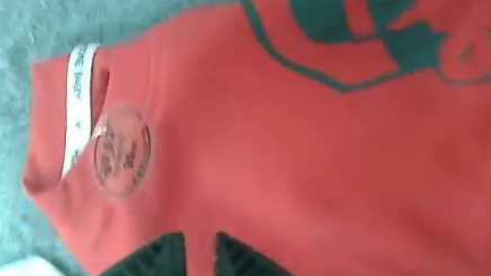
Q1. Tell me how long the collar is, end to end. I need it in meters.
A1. 0.053 m

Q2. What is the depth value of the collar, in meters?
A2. 0.199 m

